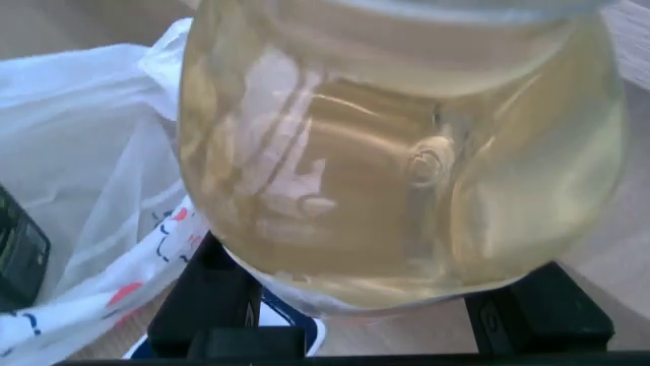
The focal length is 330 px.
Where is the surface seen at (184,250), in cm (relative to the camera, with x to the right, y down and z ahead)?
(-9.7, 4.9, 23.3)

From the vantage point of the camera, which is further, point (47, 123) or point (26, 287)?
point (47, 123)

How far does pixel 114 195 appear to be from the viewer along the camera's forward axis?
1.009ft

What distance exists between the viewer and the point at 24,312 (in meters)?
0.176

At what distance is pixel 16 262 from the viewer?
0.752ft

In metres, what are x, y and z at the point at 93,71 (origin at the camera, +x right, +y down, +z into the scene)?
(-0.212, -0.102, 0.306)

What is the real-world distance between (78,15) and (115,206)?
0.413m

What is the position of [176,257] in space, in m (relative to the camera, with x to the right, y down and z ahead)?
(-0.101, 0.053, 0.228)

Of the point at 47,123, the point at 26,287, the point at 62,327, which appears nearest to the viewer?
the point at 62,327

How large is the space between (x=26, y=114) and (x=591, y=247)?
55.4cm

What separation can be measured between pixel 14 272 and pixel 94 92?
172mm

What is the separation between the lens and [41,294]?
245 millimetres

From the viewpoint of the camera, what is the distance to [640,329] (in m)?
0.332

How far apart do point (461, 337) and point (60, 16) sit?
695 mm

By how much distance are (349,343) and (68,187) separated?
0.964 ft

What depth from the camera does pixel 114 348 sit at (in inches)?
9.36

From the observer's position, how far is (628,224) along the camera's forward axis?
0.311 m

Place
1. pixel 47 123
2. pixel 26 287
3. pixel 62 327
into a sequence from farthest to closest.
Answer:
pixel 47 123, pixel 26 287, pixel 62 327

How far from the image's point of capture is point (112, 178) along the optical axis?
320mm

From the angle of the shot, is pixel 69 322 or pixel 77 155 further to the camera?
pixel 77 155

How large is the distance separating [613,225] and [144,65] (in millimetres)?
488

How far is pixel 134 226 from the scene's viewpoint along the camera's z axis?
0.293 m
